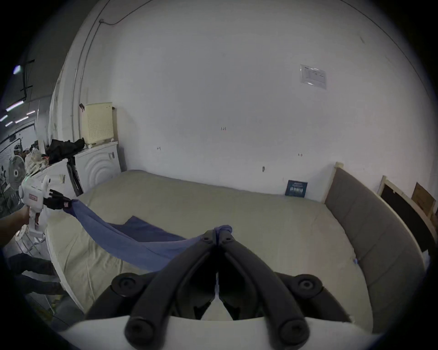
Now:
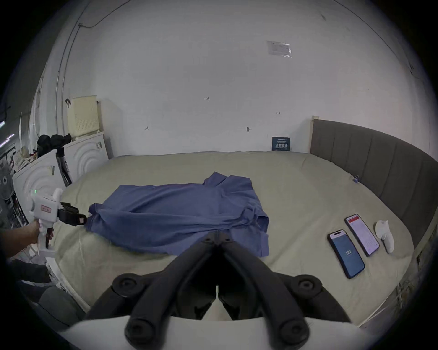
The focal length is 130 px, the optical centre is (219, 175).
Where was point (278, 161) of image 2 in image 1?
[286, 218]
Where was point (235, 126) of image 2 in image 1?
[250, 164]
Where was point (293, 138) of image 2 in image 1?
[311, 183]
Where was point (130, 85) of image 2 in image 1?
[146, 98]
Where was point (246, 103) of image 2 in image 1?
[266, 140]
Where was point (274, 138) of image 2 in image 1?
[290, 181]
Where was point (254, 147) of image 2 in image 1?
[267, 188]
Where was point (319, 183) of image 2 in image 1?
[316, 263]
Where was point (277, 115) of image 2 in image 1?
[299, 157]
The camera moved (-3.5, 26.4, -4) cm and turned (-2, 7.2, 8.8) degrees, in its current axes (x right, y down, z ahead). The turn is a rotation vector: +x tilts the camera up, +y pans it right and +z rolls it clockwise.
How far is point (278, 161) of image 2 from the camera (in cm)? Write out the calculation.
Same point in image 1: (286, 218)
Lens distortion: too large to triangulate
Depth by eye ≈ 77.1 cm
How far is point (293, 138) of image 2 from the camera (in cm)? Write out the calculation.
Same point in image 1: (311, 183)
Lens distortion: too large to triangulate
Depth by eye ≈ 102.0 cm
